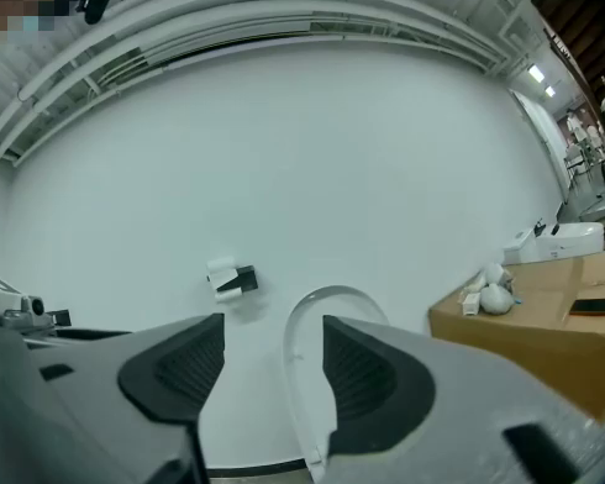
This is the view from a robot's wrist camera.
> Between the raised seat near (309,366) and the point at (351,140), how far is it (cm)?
102.9 cm
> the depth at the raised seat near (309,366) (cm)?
52.5 cm
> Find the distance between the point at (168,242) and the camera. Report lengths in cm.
69.6 cm
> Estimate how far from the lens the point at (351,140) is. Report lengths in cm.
92.0 cm
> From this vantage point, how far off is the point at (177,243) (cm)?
70.3 cm
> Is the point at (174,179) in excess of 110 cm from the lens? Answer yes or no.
no
